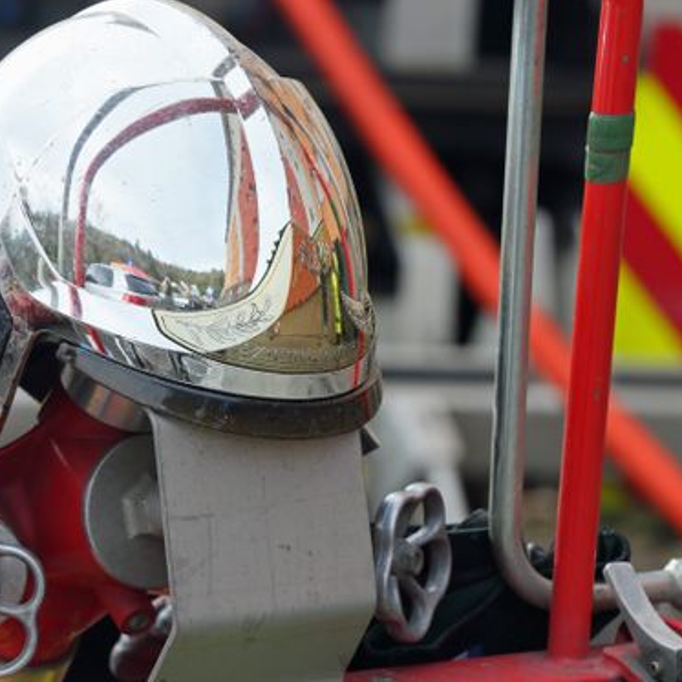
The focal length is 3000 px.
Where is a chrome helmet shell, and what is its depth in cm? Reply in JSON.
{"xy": [152, 216], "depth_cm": 174.5}
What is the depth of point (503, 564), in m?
1.960
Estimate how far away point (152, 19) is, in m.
1.827
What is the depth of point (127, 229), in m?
1.742
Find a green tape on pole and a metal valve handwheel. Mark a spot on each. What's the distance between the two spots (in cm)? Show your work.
Green tape on pole: pixel (607, 147), depth ≈ 189.0 cm
Metal valve handwheel: pixel (410, 562), depth ≈ 187.9 cm
Difference in the image plane ≈ 28.9 cm
Depth difference = 189.0 − 187.9 = 1.1 cm
Total distance = √(difference in the image plane² + depth difference²) = √(28.9² + 1.1²) = 28.9 cm
